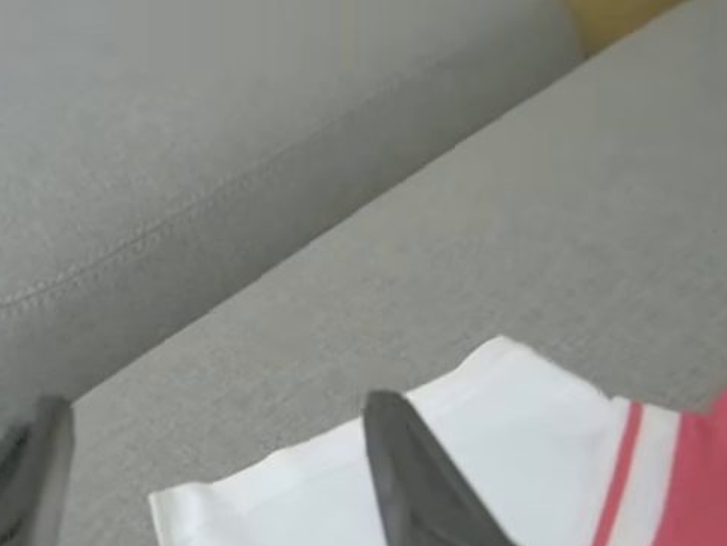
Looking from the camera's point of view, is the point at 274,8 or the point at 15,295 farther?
the point at 274,8

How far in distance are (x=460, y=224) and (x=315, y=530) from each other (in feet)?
0.549

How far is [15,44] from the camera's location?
0.507m

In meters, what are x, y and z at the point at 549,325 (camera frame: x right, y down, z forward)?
(0.064, 0.019, 0.278)

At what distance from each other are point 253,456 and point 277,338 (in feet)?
0.202

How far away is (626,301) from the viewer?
285mm

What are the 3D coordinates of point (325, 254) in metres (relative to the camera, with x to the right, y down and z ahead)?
(-0.018, -0.008, 0.340)

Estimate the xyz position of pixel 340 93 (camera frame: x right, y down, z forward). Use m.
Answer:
(-0.016, -0.113, 0.487)

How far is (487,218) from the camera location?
0.339 m

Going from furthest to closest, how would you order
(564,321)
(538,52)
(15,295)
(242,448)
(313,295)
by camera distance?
(538,52) → (15,295) → (313,295) → (564,321) → (242,448)

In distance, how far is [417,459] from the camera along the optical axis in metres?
0.092

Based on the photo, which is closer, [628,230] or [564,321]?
[564,321]

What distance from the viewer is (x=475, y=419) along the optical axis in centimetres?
22.8

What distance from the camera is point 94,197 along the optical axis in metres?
0.404

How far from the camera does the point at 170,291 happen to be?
0.409m

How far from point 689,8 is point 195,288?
36.0 cm

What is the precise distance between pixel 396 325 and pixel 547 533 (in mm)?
105

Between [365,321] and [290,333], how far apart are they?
0.095 feet

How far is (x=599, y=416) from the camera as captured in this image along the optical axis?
0.732ft

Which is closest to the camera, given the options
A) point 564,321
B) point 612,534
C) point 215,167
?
point 612,534

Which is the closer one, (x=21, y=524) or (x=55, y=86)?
(x=21, y=524)

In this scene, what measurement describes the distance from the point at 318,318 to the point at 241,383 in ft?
0.146

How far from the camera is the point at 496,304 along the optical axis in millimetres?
289
